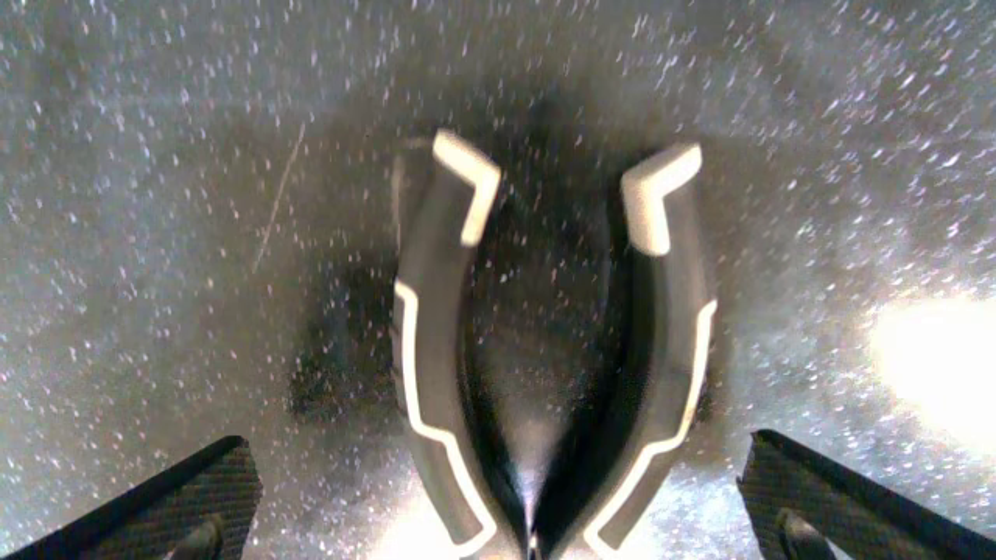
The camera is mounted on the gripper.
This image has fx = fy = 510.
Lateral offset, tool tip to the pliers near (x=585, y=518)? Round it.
right by 0.02 metres
